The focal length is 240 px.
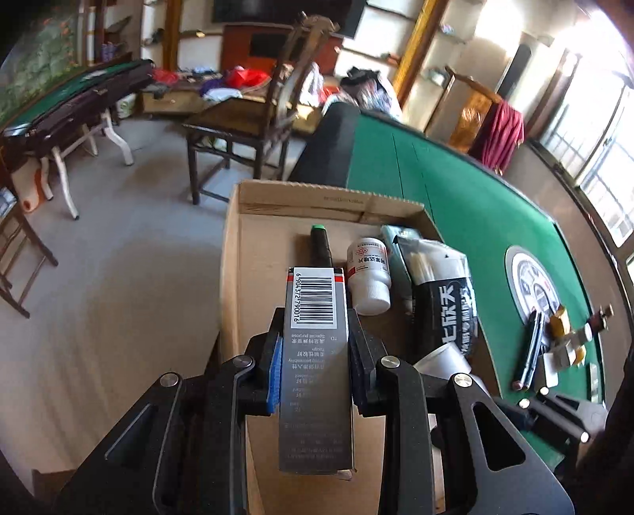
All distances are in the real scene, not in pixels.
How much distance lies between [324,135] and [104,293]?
1.12 metres

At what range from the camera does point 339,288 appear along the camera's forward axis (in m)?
0.11

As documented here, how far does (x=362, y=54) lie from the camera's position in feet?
4.78

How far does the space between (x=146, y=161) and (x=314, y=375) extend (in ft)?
6.16

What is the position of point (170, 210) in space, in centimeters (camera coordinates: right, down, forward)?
(-77.4, -26.7, 114.6)

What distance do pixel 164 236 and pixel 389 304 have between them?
1.20 m

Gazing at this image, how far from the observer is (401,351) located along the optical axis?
17.8 cm

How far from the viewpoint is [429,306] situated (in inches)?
6.33

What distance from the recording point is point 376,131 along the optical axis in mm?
453

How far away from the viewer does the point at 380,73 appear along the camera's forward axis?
1277 mm

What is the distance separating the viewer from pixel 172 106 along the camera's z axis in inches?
61.94

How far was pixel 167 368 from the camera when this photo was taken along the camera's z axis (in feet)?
2.40

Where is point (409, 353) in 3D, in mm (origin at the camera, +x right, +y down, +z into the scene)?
(77, 76, 178)

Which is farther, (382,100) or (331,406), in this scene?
(382,100)

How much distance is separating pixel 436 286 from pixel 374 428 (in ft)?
0.37

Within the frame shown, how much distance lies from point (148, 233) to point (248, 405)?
1.28m

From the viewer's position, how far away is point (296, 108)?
105.9 centimetres

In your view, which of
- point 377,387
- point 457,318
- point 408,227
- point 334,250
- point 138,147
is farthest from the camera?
point 138,147

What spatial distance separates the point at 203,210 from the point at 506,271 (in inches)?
50.87

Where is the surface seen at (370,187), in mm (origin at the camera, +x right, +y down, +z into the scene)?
(77, -98, 317)

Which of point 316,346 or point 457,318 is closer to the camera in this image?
point 316,346

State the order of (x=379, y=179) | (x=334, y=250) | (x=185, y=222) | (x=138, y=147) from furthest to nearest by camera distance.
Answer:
(x=138, y=147) → (x=185, y=222) → (x=379, y=179) → (x=334, y=250)

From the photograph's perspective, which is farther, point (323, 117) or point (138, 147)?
point (138, 147)
